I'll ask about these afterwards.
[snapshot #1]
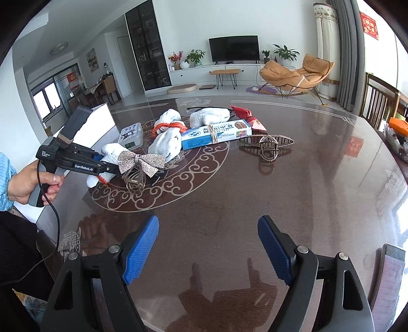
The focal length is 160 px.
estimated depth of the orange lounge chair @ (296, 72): 112.1cm
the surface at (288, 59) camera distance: 180.3cm
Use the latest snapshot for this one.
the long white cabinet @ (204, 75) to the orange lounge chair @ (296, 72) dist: 184.9cm
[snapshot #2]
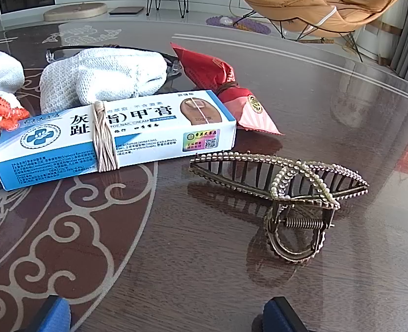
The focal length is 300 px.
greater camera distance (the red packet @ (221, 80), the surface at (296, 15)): The surface at (296, 15)
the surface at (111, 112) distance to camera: 17.1cm
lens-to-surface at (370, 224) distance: 15.9cm
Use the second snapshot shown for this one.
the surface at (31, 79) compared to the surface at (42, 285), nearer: The surface at (42, 285)
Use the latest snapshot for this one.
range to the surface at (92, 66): 18.4cm
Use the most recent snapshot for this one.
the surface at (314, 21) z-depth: 134.1cm
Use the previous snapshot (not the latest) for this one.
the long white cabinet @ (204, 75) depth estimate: 248.6cm
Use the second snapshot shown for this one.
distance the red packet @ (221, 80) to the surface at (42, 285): 17.8cm
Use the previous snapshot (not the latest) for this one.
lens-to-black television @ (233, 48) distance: 206.6cm
